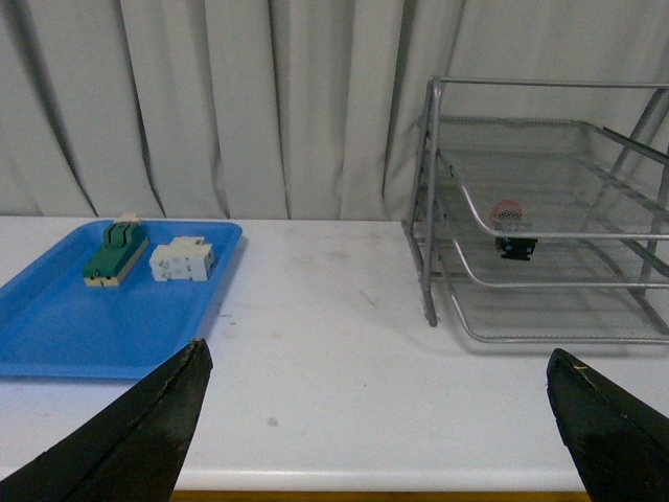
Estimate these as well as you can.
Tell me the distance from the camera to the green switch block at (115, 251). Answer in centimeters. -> 59.0
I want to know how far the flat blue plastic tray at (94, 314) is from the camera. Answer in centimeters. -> 51.6
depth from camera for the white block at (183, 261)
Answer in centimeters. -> 56.5
